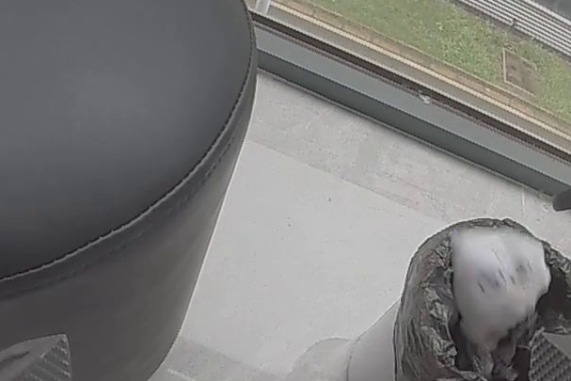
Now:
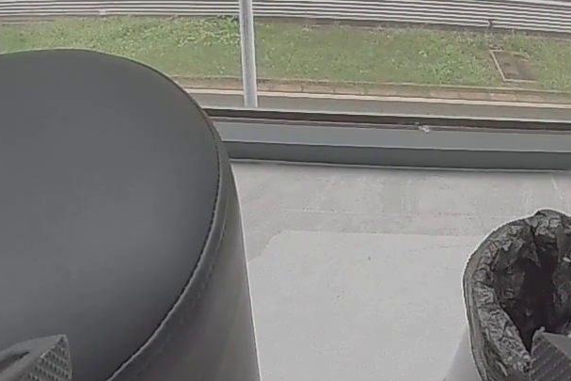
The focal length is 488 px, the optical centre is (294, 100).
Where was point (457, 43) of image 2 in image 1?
[479, 30]
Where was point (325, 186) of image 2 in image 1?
[304, 118]
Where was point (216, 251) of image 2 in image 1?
[218, 151]
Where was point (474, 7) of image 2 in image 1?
[509, 3]
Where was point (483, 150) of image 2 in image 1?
[464, 139]
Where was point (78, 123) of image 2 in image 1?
out of view
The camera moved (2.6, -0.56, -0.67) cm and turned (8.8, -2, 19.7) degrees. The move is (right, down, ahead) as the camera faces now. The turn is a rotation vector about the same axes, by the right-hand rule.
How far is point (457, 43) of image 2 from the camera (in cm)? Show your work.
Same point in image 1: (479, 30)
Lens distortion: too large to triangulate
Depth by eye ≈ 84.5 cm
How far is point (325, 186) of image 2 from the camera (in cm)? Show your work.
Same point in image 1: (304, 118)
Lens distortion: small
With the camera's turn undone = (304, 118) rotated by (-8.8, 2, -19.7) degrees = (340, 185)
Disparity in x = 340 − 325 = 15 px
Pixels from centre = 340 − 294 = 46 px
Depth = (focal length × move right − pixels from centre × move ahead) ÷ disparity = (488 × 2.6 − 46 × (-0.67)) ÷ 15 = (1268.8 − (-30.82)) ÷ 15 = 1299.62 ÷ 15 = 86.6 cm
